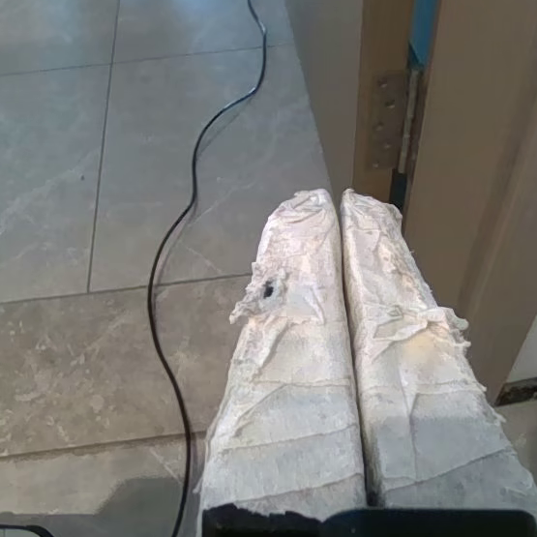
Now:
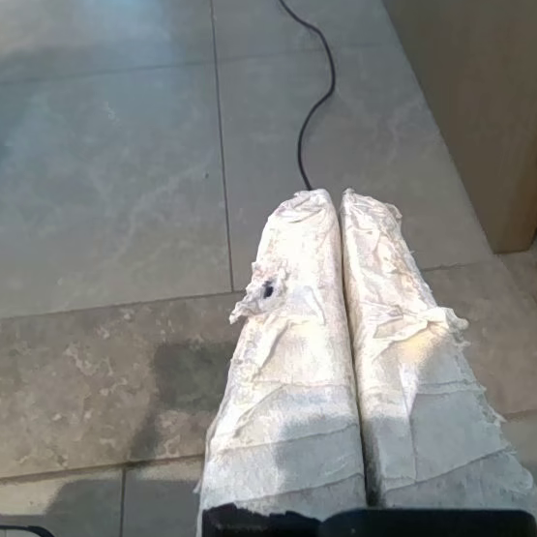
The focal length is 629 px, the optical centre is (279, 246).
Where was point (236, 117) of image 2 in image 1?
[121, 120]
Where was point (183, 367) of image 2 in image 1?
[26, 366]
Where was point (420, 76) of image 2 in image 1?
[306, 78]
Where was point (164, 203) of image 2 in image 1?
[35, 205]
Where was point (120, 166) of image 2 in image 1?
out of view
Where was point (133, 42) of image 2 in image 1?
[33, 45]
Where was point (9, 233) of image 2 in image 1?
out of view
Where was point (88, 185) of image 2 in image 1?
out of view
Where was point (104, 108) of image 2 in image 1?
out of view
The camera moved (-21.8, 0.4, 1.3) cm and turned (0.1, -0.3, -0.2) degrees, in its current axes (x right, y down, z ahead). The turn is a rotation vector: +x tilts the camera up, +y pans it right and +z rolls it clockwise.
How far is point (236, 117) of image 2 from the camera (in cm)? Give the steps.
Match in image 1: (121, 120)
Lens distortion: small
Corrected for the turn = (121, 120) rotated by (-0.1, 0.3, 0.2) degrees = (125, 121)
Parallax in x = 125 - 236 = -111 px
Pixels from centre = 125 - 279 = -154 px
Depth = (focal length × move right - pixels from centre × move ahead) / parallax = (629 × (-21.8) - (-154) × 1.3) / (-111) = (-13712.2 - (-200.2)) / (-111) = -13512 / (-111) = 121.7 cm
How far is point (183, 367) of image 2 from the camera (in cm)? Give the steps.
Match in image 1: (26, 366)
Lens distortion: small
Corrected for the turn = (26, 366) rotated by (-0.1, 0.3, 0.2) degrees = (29, 366)
Parallax in x = 29 - 183 = -154 px
Pixels from centre = 29 - 279 = -250 px
Depth = (focal length × move right - pixels from centre × move ahead) / parallax = (629 × (-21.8) - (-250) × 1.3) / (-154) = (-13712.2 - (-325)) / (-154) = -13387.2 / (-154) = 86.9 cm
